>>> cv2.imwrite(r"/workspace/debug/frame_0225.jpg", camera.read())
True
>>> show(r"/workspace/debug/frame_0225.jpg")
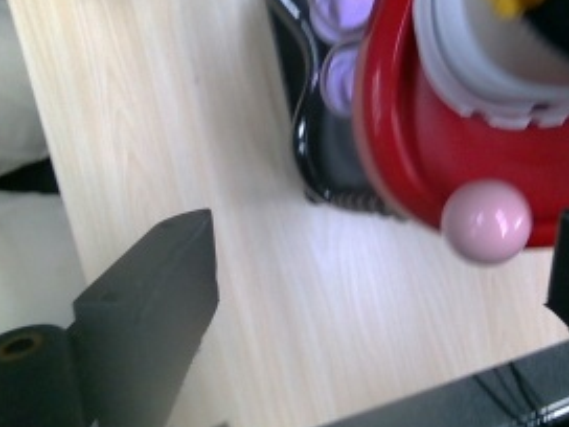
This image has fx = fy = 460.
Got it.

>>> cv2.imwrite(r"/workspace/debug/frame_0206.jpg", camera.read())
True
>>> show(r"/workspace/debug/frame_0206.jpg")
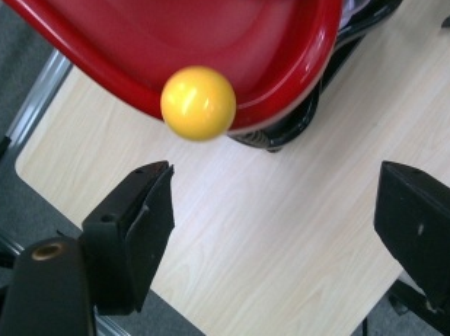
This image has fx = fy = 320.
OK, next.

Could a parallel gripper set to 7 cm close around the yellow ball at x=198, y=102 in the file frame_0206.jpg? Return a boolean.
true

